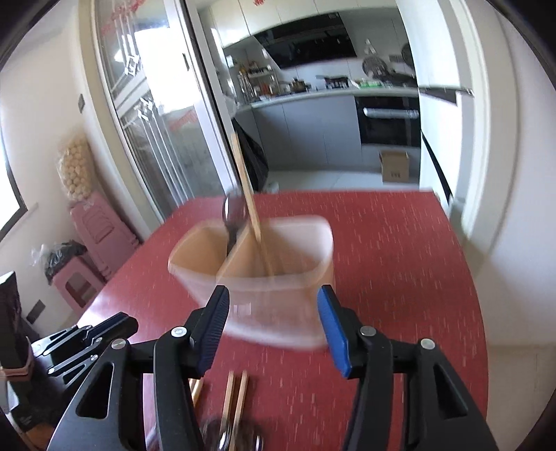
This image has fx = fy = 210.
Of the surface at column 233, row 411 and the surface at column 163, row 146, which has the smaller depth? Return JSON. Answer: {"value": "surface at column 233, row 411"}
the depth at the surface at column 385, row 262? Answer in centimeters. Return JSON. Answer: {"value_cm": 28.7}
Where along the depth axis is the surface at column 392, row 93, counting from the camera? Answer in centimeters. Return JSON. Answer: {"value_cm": 118.3}
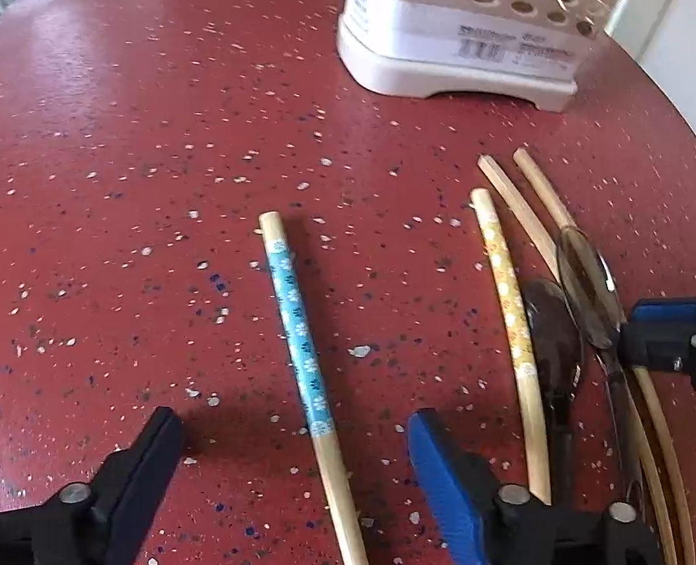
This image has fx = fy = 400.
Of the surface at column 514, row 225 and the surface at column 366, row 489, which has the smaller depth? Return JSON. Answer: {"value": "surface at column 366, row 489"}
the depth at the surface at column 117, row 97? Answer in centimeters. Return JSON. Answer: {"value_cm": 18.2}
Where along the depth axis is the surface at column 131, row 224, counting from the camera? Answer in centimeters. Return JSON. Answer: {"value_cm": 14.4}
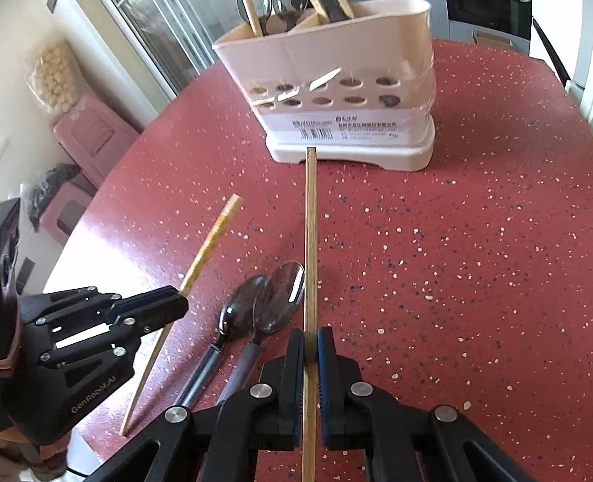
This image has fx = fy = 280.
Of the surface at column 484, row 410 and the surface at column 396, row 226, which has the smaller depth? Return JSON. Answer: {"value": "surface at column 484, row 410"}
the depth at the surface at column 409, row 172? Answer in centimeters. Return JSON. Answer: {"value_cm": 20.8}
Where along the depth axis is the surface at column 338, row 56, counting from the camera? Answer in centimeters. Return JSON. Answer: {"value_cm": 14.2}
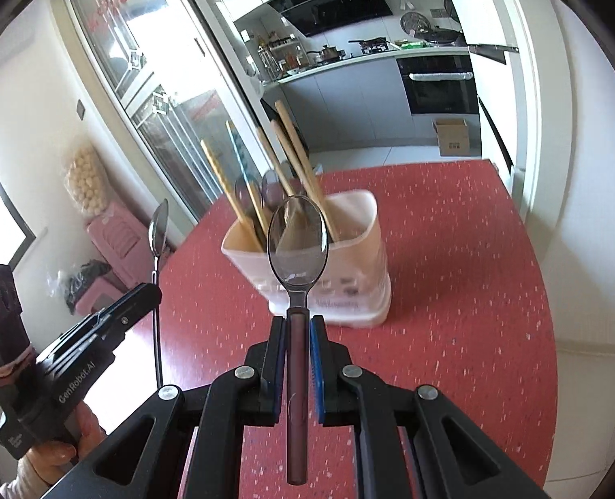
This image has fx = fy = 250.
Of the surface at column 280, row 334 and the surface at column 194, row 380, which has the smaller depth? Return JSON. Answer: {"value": "surface at column 280, row 334"}
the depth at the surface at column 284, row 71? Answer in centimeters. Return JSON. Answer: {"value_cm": 193.4}
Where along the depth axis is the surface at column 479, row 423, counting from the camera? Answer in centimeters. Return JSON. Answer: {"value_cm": 14.3}
